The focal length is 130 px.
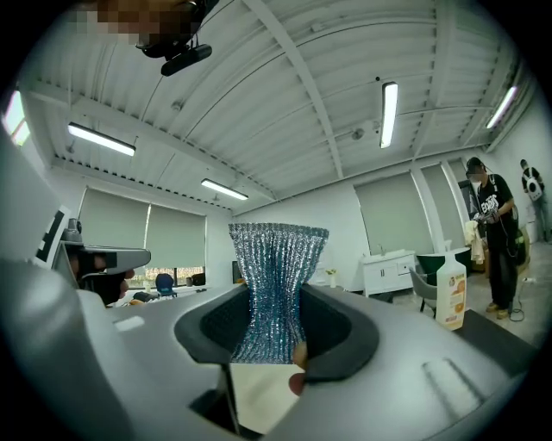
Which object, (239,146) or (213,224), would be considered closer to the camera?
(239,146)

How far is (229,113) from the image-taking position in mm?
1302

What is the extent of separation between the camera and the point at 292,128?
5.426 feet

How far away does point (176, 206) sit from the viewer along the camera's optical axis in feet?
9.744

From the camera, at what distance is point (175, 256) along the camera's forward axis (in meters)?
2.828

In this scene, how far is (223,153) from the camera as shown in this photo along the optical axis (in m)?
1.973

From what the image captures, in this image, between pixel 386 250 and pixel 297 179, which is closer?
pixel 386 250

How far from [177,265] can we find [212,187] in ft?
7.722

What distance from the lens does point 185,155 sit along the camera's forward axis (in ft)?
5.294

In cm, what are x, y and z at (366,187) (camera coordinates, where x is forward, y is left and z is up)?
(259.8, -210.9, 75.8)

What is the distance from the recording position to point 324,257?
105.22 inches

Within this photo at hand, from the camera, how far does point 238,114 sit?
133.8cm

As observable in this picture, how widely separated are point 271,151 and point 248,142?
41.9 centimetres

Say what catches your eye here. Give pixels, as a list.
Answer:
- scrubber (273, 275)

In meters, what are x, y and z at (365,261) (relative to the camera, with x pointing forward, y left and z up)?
(2.028, -1.624, -0.755)

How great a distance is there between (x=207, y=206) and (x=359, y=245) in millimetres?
4208

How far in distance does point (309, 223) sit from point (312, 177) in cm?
112.4

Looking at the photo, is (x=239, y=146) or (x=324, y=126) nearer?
(x=324, y=126)
